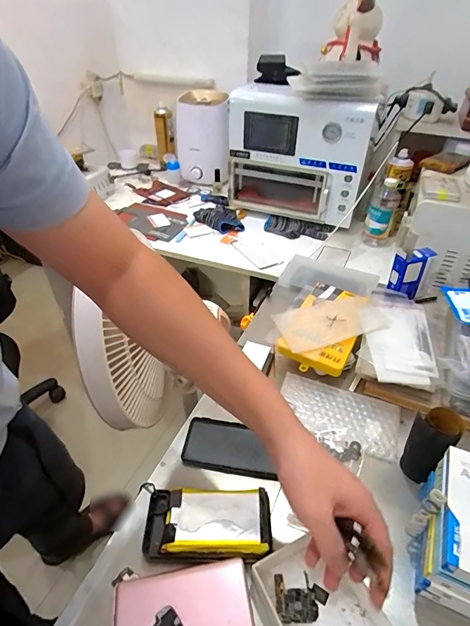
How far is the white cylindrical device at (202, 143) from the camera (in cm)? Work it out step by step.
Opposite edges: (202, 89), (202, 185)
Physical size ≈ 31.4 cm
Size in the image = 185 − 89 = 96 px
Focal length ≈ 370 px
Depth = focal length × physical size ÷ size in the image = 370 × 31.4 ÷ 96 = 121.0 cm
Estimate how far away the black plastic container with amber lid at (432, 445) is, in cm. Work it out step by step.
Opposite edges: (455, 411), (402, 472)
Physical size ≈ 9.7 cm
Size in the image = √((455 − 402)² + (472 − 411)²) = 81 px
Depth = focal length × physical size ÷ size in the image = 370 × 9.7 ÷ 81 = 44.3 cm
